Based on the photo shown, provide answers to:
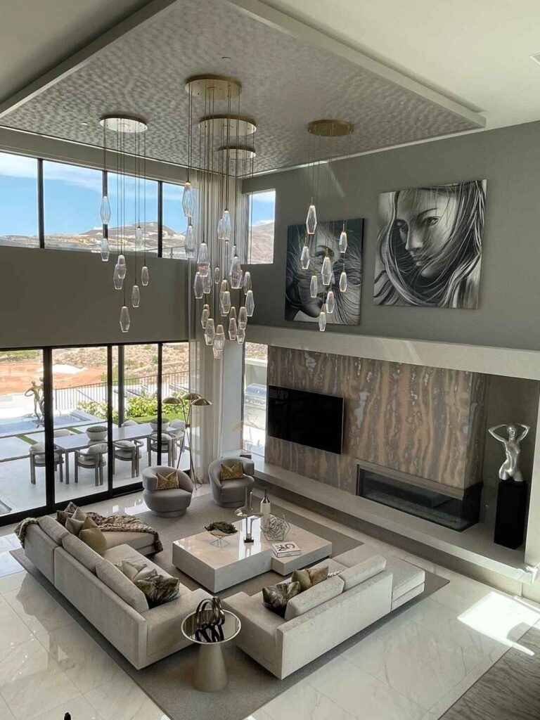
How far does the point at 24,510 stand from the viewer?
868cm

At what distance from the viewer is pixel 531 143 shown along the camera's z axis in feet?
22.4

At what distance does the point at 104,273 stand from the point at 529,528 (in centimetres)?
706

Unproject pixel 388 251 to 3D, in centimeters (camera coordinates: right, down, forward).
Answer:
(178, -163, 837)

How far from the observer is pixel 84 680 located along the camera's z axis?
521 centimetres

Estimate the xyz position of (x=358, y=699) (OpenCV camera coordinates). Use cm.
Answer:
(81, 310, 509)

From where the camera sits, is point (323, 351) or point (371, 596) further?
point (323, 351)

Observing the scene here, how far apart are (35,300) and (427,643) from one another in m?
6.80

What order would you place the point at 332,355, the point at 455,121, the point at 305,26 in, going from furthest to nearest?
the point at 332,355
the point at 455,121
the point at 305,26

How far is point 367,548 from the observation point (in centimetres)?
711

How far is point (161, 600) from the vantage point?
5637 mm

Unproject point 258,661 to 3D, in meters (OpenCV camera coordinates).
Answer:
(-0.11, 2.93, 5.41)

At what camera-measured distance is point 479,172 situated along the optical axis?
732 cm

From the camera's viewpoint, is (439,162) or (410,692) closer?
(410,692)

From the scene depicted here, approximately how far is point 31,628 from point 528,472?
6.34 m

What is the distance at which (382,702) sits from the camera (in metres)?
5.05

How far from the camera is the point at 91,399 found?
927 centimetres

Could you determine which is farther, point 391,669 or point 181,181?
point 181,181

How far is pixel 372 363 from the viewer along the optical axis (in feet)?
28.7

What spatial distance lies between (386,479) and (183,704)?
4.72 m

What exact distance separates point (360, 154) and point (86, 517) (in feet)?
20.7

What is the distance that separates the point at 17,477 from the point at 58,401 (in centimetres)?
131

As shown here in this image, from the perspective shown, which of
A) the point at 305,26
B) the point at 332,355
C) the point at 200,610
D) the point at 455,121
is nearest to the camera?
the point at 305,26
